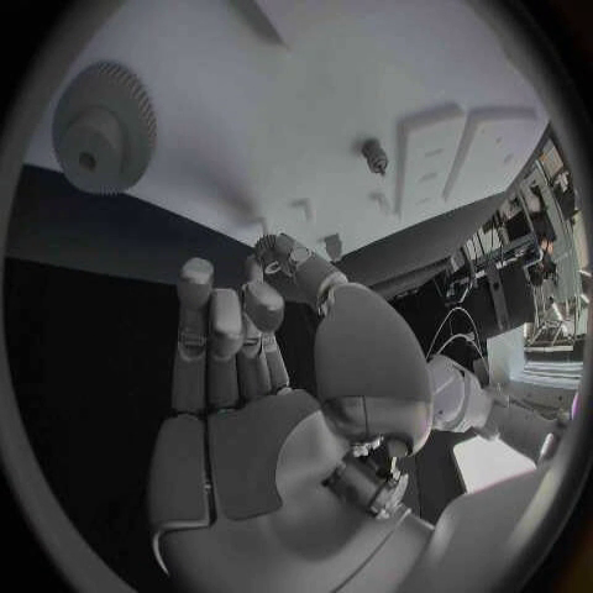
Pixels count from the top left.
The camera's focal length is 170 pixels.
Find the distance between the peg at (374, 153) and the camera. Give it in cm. 8.3 cm.
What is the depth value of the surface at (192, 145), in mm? 66 mm.
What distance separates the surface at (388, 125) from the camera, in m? 0.073 m.
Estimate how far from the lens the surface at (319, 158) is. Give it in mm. 96 mm.
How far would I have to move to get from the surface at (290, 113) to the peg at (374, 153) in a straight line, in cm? 5.6 cm.
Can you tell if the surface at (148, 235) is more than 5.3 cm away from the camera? Yes.
